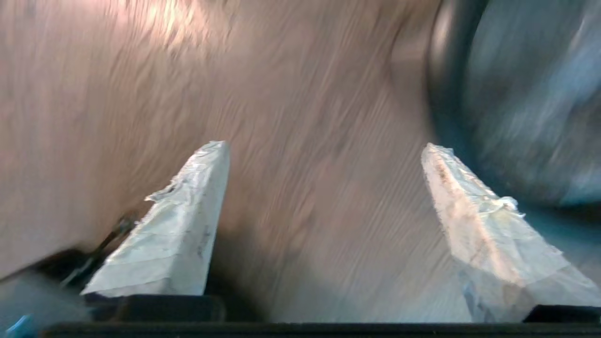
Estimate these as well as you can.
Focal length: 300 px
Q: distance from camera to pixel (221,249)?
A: 65.2 cm
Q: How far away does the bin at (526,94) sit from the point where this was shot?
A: 44.7 cm
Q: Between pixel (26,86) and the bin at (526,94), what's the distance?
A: 95.5 cm
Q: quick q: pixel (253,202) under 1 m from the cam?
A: yep
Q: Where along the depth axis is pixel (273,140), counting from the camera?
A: 55.7 cm
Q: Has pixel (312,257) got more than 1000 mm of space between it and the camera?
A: nope
